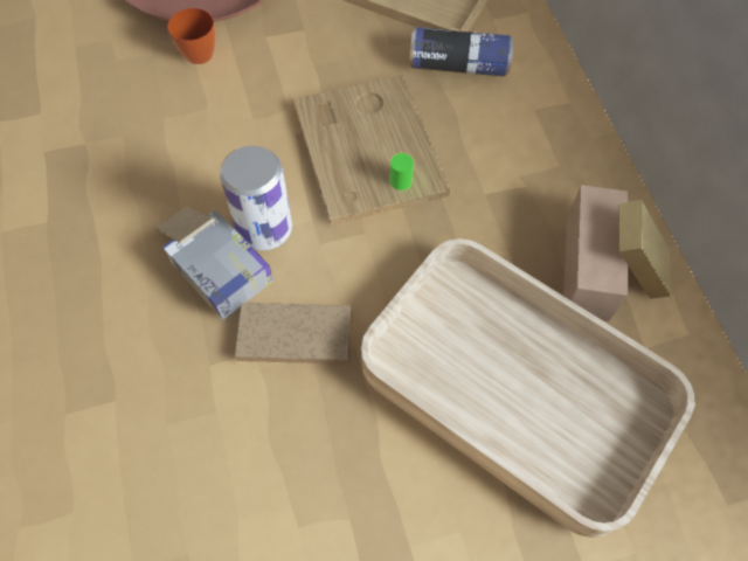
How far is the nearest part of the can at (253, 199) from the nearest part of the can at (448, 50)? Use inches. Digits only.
10.7
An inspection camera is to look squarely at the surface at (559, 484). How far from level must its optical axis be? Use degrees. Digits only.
90
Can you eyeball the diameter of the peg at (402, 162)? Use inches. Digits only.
1.1
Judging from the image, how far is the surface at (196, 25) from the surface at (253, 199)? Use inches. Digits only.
14.6
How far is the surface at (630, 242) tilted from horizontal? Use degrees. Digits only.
34
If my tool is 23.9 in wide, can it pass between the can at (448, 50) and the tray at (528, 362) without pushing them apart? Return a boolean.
False
